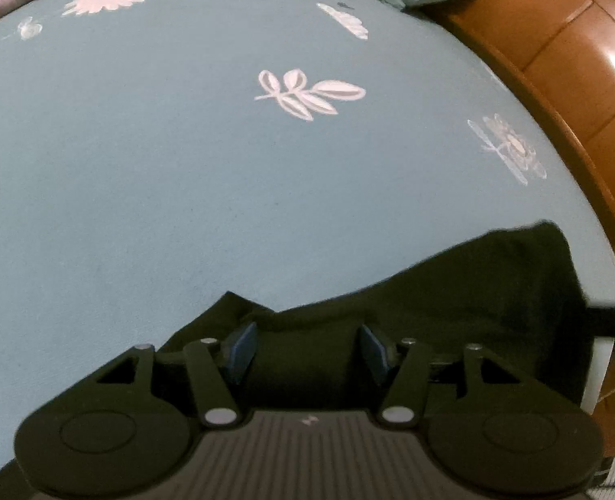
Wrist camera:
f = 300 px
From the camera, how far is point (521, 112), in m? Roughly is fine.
0.53 meters
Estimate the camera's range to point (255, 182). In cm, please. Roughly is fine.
20 centimeters
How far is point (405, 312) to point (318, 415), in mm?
120 millimeters
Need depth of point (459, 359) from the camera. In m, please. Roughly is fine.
0.08 meters
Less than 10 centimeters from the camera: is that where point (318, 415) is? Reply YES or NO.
YES
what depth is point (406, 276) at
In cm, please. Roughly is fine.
18 centimeters
